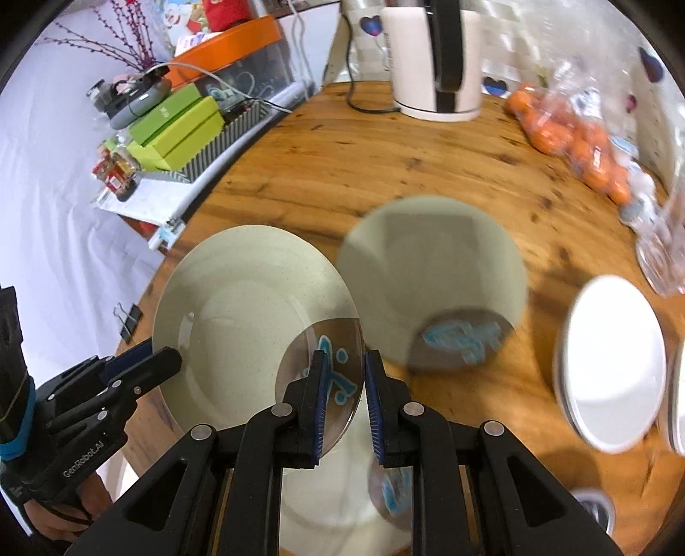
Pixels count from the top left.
I need to know which is nearer the camera, point (198, 137) or point (120, 235). Return JSON. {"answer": "point (198, 137)"}
Compared with point (307, 479), is point (448, 153) farther from the camera? Return JSON. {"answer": true}
I need to know which of point (355, 116) and point (380, 343) is farther from the camera. Return JSON. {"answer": "point (355, 116)"}
Tell me the distance from the viewpoint to point (537, 298). In centimetres, please. Return JSON. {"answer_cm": 17.3}
Next, the distance between point (537, 298) and point (198, 137). In centimetres, please. Return JSON. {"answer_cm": 54.7}
